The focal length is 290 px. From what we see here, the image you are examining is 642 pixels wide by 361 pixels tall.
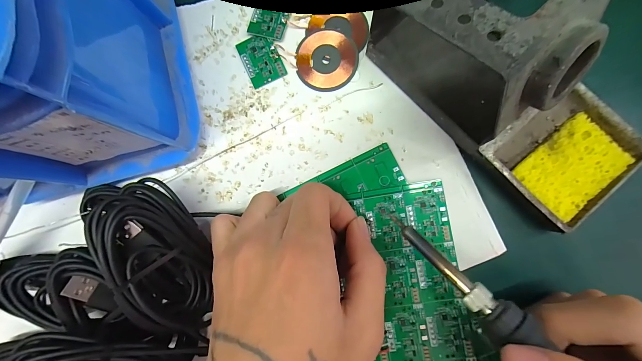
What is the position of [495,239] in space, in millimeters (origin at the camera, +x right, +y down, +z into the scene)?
(107, 36, 179)

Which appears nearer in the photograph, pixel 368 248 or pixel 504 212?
pixel 368 248

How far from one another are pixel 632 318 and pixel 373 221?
11.9cm

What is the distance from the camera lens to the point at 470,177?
0.184 meters

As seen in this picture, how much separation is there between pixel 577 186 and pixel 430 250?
95 mm

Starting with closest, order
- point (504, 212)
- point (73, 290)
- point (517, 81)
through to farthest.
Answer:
point (517, 81), point (73, 290), point (504, 212)

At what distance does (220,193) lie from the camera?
195 mm

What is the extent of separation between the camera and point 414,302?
0.583 ft

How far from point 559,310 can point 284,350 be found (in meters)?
0.128

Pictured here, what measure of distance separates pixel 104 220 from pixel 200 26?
0.479 ft

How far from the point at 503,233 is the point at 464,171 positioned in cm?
4.5

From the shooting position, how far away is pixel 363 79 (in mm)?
194

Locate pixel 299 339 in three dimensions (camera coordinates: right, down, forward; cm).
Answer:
(-0.9, 6.1, 11.3)

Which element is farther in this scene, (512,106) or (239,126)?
(239,126)

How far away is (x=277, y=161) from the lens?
0.194 meters

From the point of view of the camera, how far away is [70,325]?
147 mm

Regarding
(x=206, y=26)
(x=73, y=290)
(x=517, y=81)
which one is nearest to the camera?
(x=517, y=81)

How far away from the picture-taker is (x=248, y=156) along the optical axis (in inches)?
7.71

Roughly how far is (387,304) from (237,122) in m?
0.153

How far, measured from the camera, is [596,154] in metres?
0.169

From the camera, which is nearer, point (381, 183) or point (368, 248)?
point (368, 248)

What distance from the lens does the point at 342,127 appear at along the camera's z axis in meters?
0.193

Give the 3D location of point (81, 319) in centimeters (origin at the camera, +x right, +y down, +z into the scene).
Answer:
(-12.3, 7.2, 14.9)
